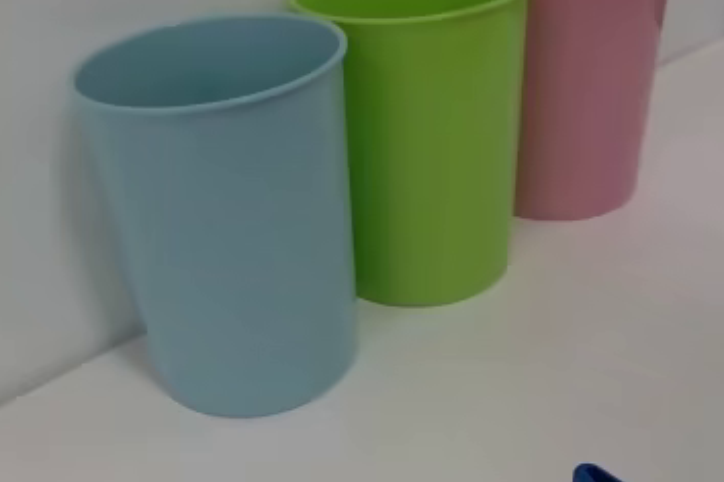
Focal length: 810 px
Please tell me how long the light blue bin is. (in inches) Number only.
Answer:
10.4
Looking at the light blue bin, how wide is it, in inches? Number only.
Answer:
5.7
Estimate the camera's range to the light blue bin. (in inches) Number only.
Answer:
17.3
